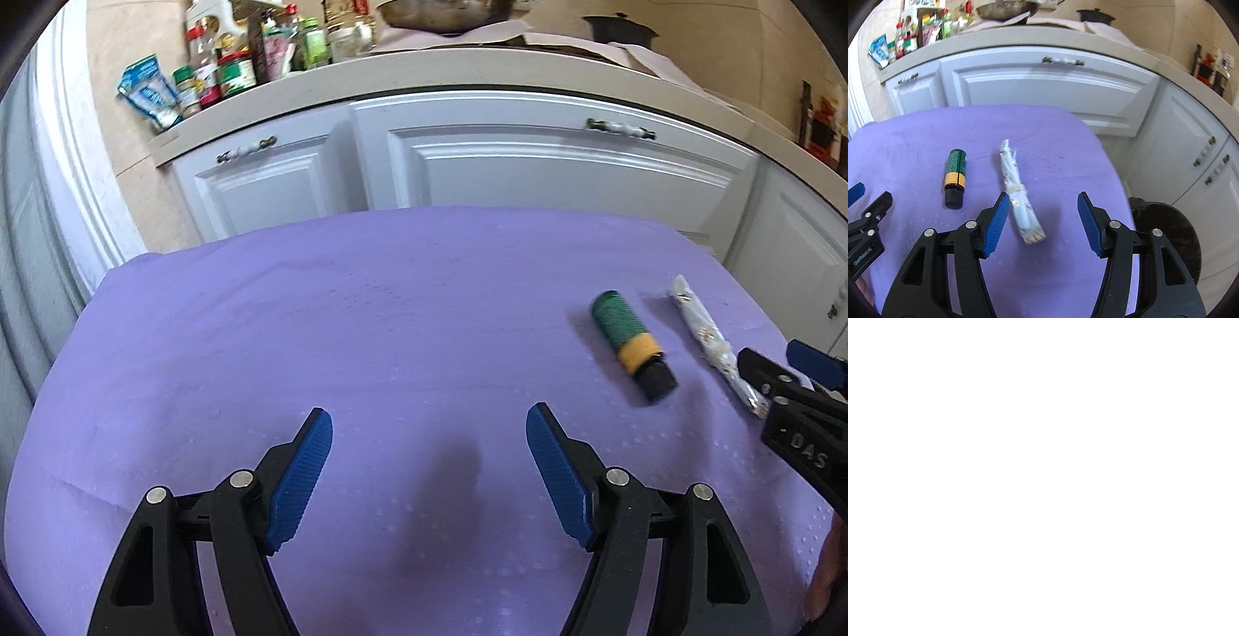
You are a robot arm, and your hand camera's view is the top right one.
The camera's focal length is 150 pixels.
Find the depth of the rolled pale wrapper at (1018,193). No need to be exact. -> around 0.14 m
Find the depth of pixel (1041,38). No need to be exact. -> around 0.34 m
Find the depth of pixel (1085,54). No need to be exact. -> around 0.36 m
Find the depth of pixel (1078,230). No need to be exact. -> around 0.13 m
